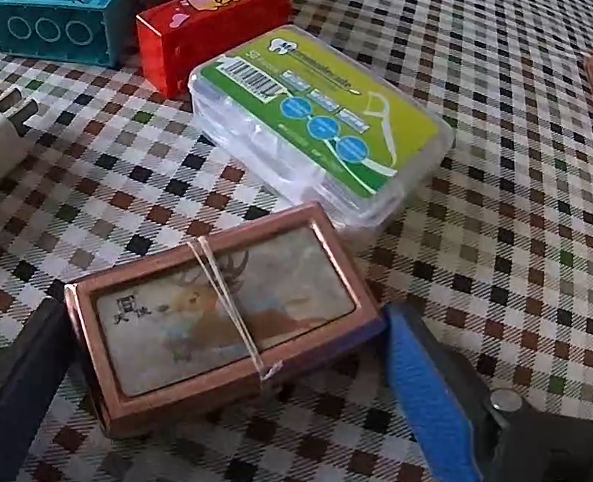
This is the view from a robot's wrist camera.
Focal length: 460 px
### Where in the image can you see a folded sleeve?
I can't see the folded sleeve here.

### Determine the distance from the spot at pixel (95, 429) to the copper-framed picture box near (218, 309).
About 4.8 centimetres, straight-line.

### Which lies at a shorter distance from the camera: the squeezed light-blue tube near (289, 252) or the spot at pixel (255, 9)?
I don't see the squeezed light-blue tube anywhere in the frame.

### Is the spot at pixel (487, 75) more distant from the camera than 40 centimetres?
no

### What's the camera depth reading for the checked tablecloth near (477, 58)?
About 21.4 centimetres.

